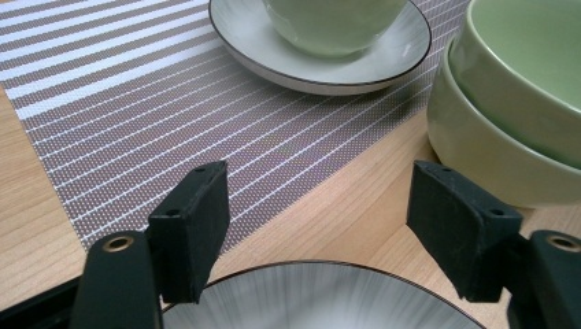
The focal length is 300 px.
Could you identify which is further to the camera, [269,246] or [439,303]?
[269,246]

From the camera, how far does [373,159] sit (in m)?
0.199

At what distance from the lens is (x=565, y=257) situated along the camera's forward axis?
5.8cm

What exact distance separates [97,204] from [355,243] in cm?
14.3

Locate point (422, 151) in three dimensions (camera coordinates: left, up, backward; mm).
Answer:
(-92, 10, -207)

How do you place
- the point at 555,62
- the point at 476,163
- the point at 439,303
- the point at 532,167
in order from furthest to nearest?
the point at 555,62 → the point at 476,163 → the point at 532,167 → the point at 439,303

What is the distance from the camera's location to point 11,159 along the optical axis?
172 millimetres

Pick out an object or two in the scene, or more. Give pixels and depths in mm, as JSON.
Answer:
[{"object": "grey plate", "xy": [322, 294], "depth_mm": 121}]

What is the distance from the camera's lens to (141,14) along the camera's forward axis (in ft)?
0.882

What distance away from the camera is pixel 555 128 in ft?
0.391

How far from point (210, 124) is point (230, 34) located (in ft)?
0.278

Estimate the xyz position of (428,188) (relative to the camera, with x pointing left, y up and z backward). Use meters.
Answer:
(-0.042, -0.007, -0.090)

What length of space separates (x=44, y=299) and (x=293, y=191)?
131 millimetres

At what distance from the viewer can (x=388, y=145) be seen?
8.15 inches

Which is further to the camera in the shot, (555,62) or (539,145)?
(555,62)

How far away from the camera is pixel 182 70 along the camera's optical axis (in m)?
0.231

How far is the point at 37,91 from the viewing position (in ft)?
0.669

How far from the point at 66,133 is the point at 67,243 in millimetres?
76
